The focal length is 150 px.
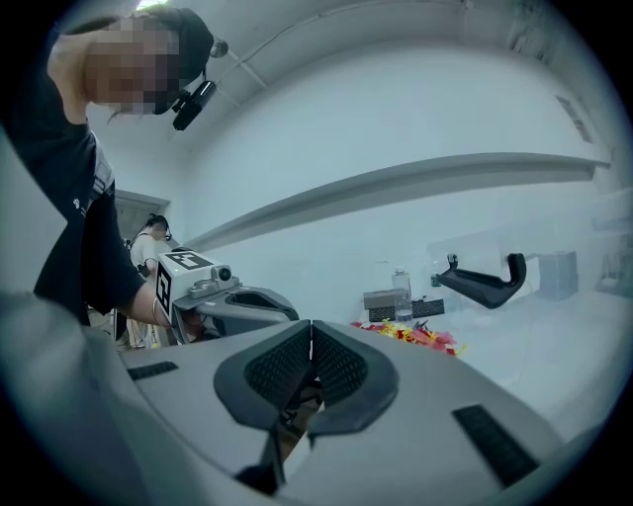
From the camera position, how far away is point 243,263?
150.4 cm

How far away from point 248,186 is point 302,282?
3.229 feet

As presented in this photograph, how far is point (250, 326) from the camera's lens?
125 millimetres

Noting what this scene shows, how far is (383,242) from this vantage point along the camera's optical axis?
2.942ft

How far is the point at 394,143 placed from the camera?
71.6 cm

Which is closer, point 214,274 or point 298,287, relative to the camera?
point 214,274

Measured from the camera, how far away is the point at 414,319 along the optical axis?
512 millimetres

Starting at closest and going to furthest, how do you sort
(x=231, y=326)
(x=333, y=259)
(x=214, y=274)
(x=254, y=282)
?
1. (x=231, y=326)
2. (x=214, y=274)
3. (x=333, y=259)
4. (x=254, y=282)

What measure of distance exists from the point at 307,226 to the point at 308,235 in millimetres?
70

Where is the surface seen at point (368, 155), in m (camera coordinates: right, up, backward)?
(0.339, 0.566, -0.797)

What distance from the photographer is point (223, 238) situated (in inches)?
66.49

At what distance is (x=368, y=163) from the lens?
31.15 inches

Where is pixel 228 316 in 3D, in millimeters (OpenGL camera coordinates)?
(-81, -67, -126)

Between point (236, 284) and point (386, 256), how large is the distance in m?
0.897

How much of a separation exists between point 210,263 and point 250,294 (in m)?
0.080

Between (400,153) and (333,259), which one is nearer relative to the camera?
(400,153)

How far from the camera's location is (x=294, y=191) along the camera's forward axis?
102.2 cm

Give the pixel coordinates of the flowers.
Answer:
[410, 335]
